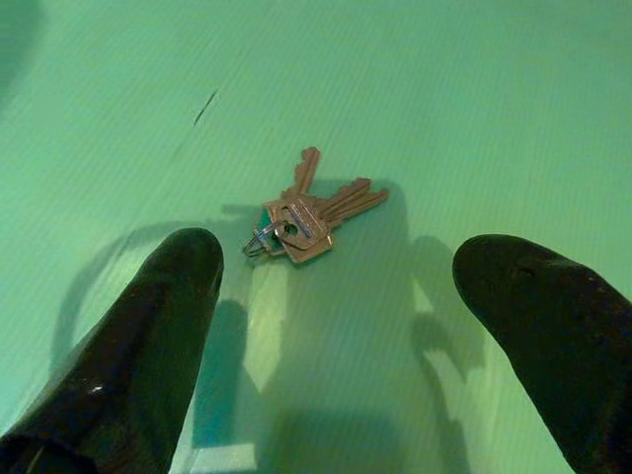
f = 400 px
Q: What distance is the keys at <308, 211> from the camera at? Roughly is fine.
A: The camera is 145 millimetres from the keys at <308, 211>.
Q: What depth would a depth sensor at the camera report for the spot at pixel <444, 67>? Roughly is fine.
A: The depth is 188 millimetres.
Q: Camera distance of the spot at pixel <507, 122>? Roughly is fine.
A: It's 183 millimetres away.
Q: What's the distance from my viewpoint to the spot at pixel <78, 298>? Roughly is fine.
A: I'd say 129 millimetres.
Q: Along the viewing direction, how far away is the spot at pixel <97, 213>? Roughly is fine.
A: The camera is 139 millimetres from the spot at pixel <97, 213>.
